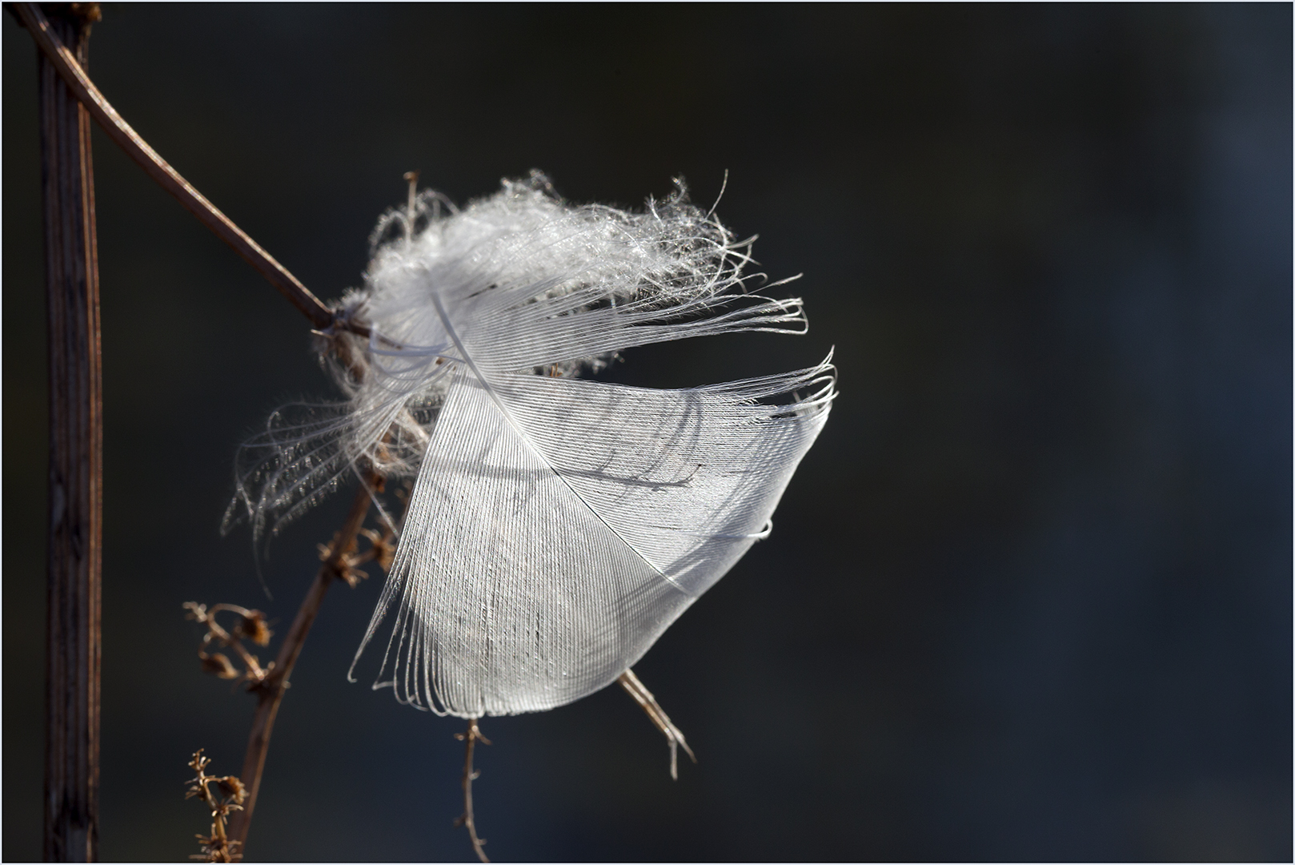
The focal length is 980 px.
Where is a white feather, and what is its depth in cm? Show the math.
Position in the image: (544, 450)
Endpoints: (410, 699), (679, 196)
Apparent span = √((679 - 410)² + (699 - 196)²) = 570 px
Real span ≈ 4.9 cm
Distance from the camera = focal length × real span / apparent span = 980 × 4.9 / 570 = 8.4 cm
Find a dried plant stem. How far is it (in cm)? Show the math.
Position in the image: (290, 655)
Endpoints: (230, 834), (373, 476)
Apparent span = √((373 - 230)² + (834 - 476)²) = 386 px
Real span ≈ 3.6 cm
Distance from the camera = focal length × real span / apparent span = 980 × 3.6 / 386 = 9.1 cm
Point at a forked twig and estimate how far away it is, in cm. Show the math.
Position in the image: (657, 718)
Endpoints: (626, 670), (693, 762)
Apparent span = √((693 - 626)² + (762 - 670)²) = 114 px
Real span ≈ 1.0 cm
Distance from the camera = focal length × real span / apparent span = 980 × 1.0 / 114 = 8.6 cm
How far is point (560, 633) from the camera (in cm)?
8.3
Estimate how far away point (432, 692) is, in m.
0.08
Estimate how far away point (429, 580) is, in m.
0.08
